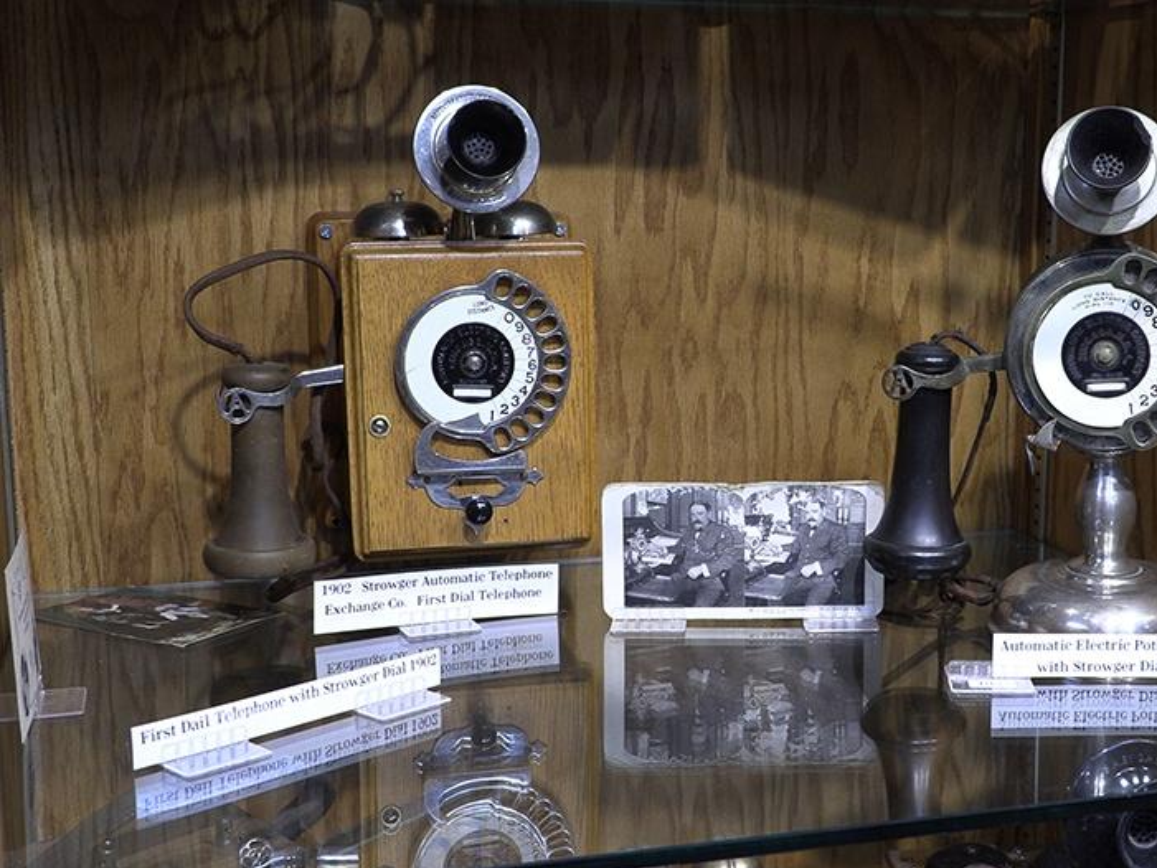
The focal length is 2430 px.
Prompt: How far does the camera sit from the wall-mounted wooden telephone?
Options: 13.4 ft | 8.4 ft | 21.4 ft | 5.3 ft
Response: 5.3 ft

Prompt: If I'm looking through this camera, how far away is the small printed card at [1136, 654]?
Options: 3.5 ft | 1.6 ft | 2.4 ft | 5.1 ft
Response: 5.1 ft

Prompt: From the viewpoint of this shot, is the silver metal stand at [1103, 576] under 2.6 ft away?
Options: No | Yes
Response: No

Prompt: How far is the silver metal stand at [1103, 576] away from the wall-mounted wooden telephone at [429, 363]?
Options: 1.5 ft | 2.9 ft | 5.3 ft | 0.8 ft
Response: 1.5 ft

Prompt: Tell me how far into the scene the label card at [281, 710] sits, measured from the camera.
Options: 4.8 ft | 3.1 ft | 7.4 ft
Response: 4.8 ft

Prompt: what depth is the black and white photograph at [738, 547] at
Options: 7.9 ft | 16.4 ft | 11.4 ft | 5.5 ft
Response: 5.5 ft

